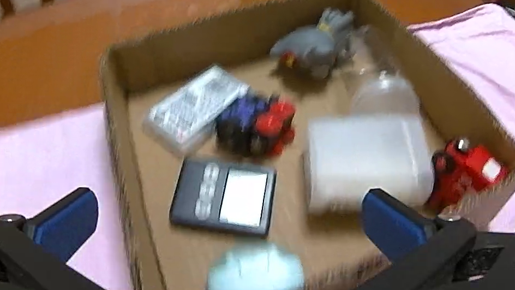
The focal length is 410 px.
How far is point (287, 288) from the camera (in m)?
0.22
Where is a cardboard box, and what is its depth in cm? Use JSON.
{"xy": [172, 259], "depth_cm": 25.5}
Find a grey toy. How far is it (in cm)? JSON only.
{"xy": [315, 50], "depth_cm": 33.5}
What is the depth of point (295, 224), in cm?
26.8
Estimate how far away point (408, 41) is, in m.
0.32
